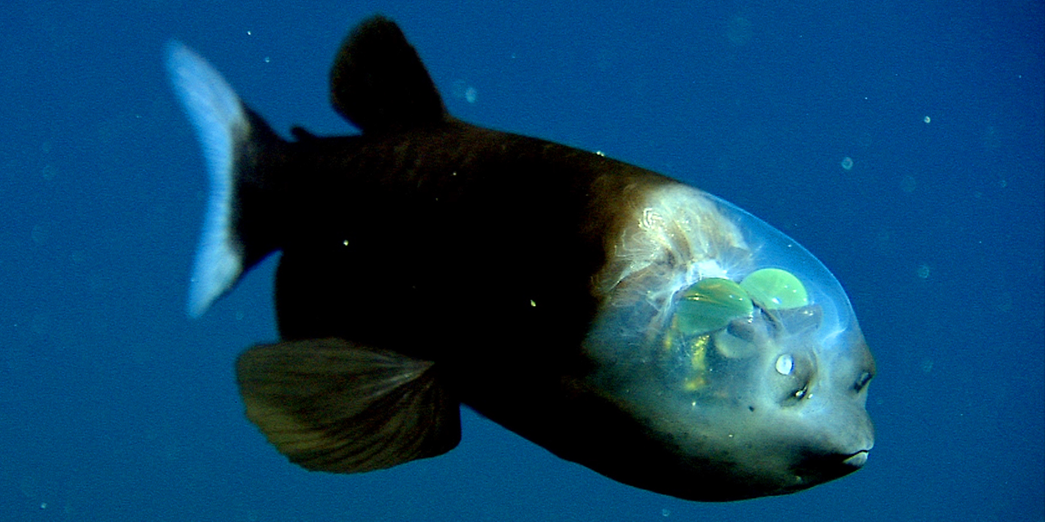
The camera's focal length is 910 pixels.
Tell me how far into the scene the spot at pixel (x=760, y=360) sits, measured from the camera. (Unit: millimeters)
It's about 141 millimeters away.
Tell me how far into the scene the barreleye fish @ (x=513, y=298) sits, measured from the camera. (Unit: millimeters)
It's about 157 millimeters away.
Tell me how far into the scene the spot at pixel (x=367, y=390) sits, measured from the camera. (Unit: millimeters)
It's about 165 millimeters away.
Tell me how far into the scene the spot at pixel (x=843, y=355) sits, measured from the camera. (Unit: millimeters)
It's about 146 millimeters away.
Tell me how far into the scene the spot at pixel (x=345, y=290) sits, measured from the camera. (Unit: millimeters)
It's about 183 millimeters away.
